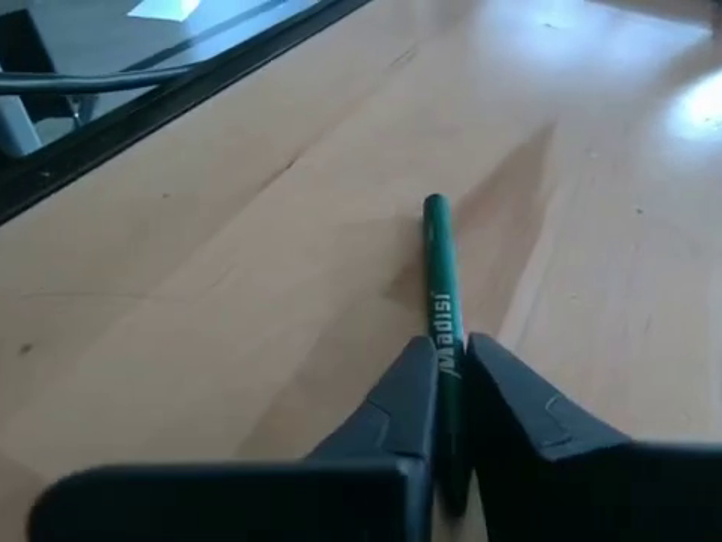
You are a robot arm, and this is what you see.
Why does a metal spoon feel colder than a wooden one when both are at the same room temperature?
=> Metal conducts heat away from your hand faster than wood does, so it feels colder.
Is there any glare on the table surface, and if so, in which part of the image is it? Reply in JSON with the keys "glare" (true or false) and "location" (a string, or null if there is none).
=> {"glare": true, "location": "upper right"}
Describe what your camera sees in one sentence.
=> A dark two-fingered gripper is positioned around a green, pencil-like stick with pale lettering, which lies on a light wooden surface with a dark edge at the upper left.
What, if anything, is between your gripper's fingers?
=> A green, pencil-like stick with pale lettering on it is between my gripper's fingers.
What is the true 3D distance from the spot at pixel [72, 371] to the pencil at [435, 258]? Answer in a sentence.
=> A straight line from the spot at pixel [72, 371] to the pencil at [435, 258] would be 6.5 cm long.
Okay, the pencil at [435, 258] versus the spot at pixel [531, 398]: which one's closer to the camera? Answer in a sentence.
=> Between the pencil at [435, 258] and the spot at pixel [531, 398], the one more in the foreground is the spot at pixel [531, 398].
